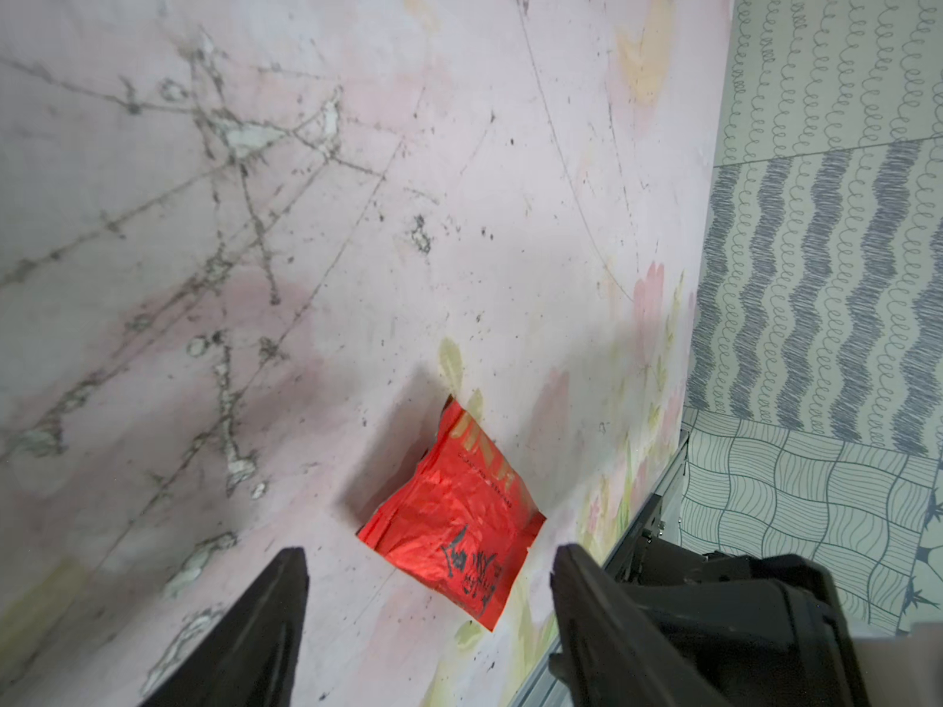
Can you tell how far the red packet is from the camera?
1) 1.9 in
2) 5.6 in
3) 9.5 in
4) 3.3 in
2) 5.6 in
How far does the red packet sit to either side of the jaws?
Right by 0.4 in.
